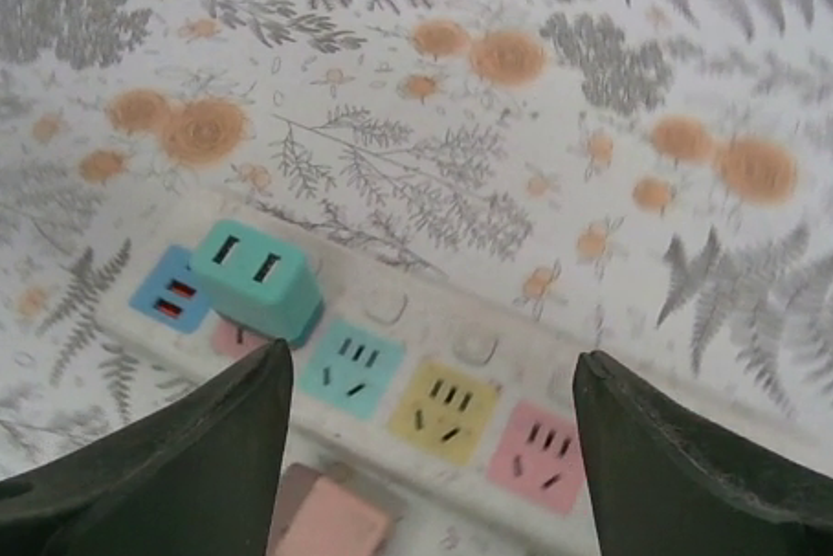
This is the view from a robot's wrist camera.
In the approach direction, what's the distance between the fingertips and the power strip at 459,413? Answer in millimetres.
approximately 59 millimeters
In the approach direction, what's the distance between the fingertips and the teal plug at 255,276? Answer in millimetres.
approximately 86 millimeters
side-to-side offset of the teal plug at 255,276 from fingertips
Answer in millimetres.
66 millimeters to the left
For the power strip at 459,413, what's the left/right correction for the gripper? Answer in millimetres.
9 millimeters to the right
